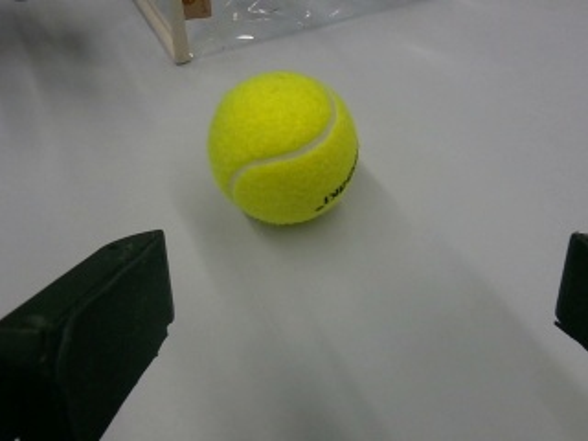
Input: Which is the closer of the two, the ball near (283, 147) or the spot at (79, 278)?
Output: spot at (79, 278)
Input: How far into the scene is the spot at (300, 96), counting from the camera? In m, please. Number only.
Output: 0.155
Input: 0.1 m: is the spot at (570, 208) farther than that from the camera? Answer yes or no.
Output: Yes.
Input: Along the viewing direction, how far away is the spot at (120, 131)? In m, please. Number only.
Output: 0.240
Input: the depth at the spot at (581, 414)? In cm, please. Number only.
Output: 14.4
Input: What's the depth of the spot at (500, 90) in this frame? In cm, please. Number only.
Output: 25.7
